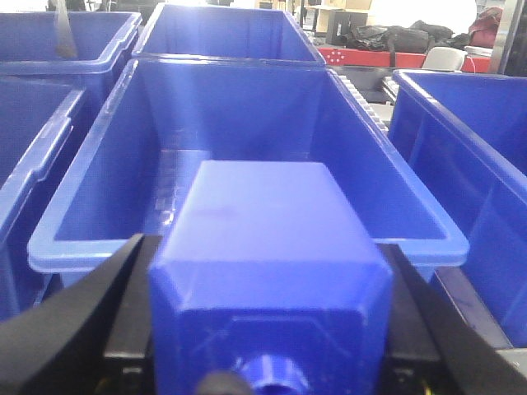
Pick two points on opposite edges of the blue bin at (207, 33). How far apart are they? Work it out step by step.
Actual span ~ 34.2 cm
Endpoints: (143, 30), (307, 38)
Span in the image = sqrt((307 - 143)**2 + (38 - 30)**2) = 164 px
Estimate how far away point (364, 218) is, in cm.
52.4
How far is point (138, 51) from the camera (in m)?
0.714
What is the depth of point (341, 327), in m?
0.066
